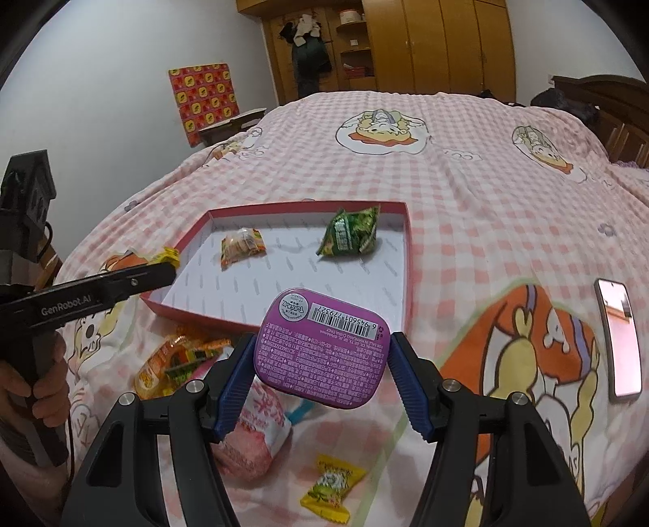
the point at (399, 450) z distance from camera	12.8 cm
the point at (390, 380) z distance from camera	16.5 cm
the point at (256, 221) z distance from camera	32.8 cm
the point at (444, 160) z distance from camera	40.1 cm
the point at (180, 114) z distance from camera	152.0 cm
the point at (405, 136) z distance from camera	58.9 cm
